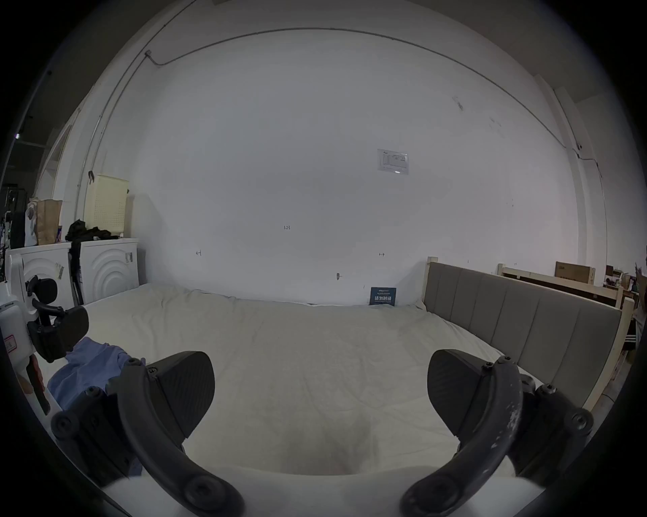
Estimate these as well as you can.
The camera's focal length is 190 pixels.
closer one (the surface at [333, 415], the surface at [289, 161])	the surface at [333, 415]
greater camera distance (the surface at [204, 207], the surface at [451, 333])	the surface at [204, 207]
the surface at [441, 207] distance from lens	117 centimeters
depth to the surface at [355, 349]	64 centimeters
the surface at [324, 123] camera depth	111 centimeters
Euclidean the surface at [333, 415]–the surface at [289, 161]	130 centimeters
